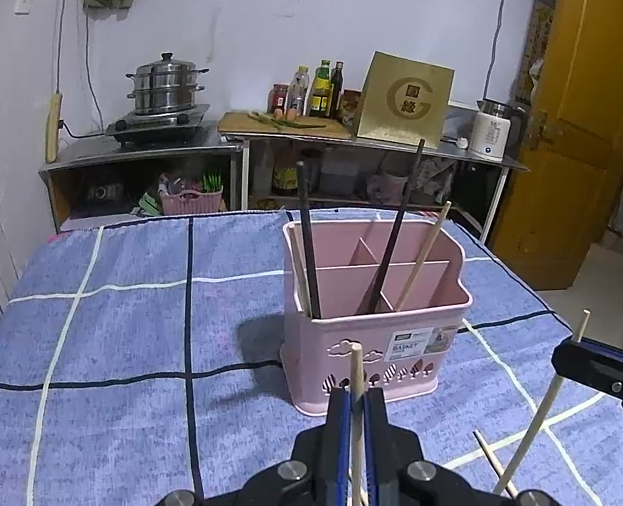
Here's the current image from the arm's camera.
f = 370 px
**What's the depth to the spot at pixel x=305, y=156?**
152.9 cm.

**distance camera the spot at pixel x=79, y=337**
34.9 cm.

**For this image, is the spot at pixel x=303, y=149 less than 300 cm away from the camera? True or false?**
True.

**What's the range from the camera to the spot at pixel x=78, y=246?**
50.0 cm.

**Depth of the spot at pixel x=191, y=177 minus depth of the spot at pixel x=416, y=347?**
92.9 cm.

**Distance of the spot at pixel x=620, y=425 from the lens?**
27.1 cm.

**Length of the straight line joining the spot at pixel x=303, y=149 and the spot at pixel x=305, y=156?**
3.6 cm.

